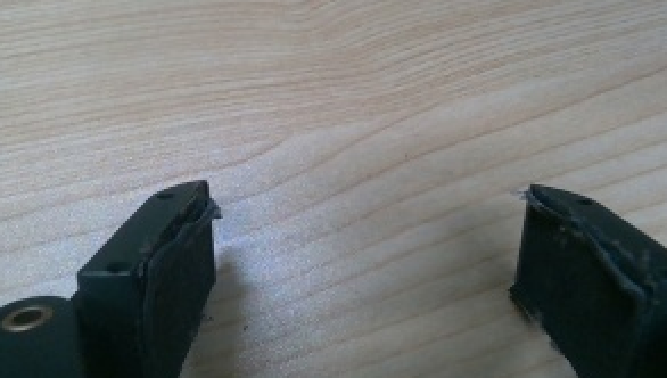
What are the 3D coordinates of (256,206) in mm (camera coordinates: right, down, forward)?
(-18, 4, 116)

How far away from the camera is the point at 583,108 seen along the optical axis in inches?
5.25

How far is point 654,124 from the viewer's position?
0.432ft

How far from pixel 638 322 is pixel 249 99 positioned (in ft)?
0.327

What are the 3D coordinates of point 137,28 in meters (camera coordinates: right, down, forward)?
(-0.057, -0.047, 0.143)

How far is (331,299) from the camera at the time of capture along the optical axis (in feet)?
0.347

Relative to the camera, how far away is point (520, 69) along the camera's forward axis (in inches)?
5.49

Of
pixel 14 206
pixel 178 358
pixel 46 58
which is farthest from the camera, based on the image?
pixel 46 58

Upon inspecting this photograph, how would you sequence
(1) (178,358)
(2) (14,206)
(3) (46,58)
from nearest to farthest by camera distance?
(1) (178,358), (2) (14,206), (3) (46,58)

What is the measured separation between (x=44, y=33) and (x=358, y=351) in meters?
0.125

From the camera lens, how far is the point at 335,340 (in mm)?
101

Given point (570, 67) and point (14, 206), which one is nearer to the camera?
point (14, 206)

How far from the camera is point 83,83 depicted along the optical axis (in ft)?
0.433

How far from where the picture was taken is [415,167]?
0.402 feet

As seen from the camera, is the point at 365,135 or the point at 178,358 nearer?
the point at 178,358

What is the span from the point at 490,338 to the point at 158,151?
0.088 m

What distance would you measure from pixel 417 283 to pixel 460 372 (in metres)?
0.020

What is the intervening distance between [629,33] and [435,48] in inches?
2.32

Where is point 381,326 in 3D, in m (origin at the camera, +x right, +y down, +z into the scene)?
(0.010, 0.029, 0.103)

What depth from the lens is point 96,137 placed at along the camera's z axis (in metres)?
0.123

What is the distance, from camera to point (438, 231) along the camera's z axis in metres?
0.114

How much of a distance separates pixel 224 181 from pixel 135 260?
0.179 ft

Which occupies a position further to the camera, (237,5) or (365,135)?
(237,5)
